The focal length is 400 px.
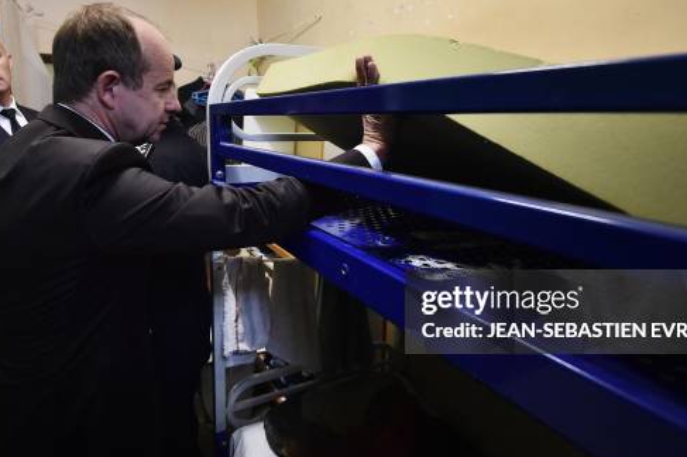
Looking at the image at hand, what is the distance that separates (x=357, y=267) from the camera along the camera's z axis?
54cm

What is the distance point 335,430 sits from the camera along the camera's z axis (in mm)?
1020

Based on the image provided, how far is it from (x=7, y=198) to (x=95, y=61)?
1.02 ft

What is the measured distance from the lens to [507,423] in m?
1.23

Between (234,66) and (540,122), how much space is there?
860 millimetres

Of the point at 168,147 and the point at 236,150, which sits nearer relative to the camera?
the point at 236,150

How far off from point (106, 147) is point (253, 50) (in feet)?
2.02

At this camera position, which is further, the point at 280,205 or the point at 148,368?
the point at 148,368

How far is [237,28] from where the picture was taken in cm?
271

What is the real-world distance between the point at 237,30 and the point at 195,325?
2309 mm

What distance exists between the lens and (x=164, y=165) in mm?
1104

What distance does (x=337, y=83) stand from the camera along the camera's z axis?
637mm

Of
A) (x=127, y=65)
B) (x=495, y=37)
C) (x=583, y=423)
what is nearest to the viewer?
(x=583, y=423)

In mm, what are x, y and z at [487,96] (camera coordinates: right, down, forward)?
(127, -117, 357)

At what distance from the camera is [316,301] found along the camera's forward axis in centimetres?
125

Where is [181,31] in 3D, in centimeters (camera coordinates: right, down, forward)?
(-109, -132, 259)

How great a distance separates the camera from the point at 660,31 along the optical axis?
0.81m

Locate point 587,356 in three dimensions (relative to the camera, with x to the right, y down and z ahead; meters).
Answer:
(0.20, 0.10, 0.34)

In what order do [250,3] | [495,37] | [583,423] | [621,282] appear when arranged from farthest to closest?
[250,3] → [495,37] → [621,282] → [583,423]

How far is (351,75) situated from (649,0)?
0.66 meters

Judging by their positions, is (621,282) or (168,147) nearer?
(621,282)

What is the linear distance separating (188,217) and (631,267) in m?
0.54

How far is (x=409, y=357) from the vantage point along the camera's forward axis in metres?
1.62
